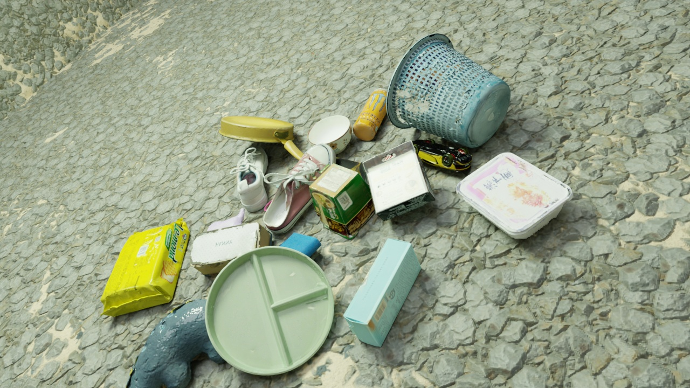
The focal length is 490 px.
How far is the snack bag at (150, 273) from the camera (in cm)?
114.3
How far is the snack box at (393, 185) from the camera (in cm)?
98.8
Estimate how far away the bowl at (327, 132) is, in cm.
123.7
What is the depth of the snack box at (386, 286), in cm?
85.0
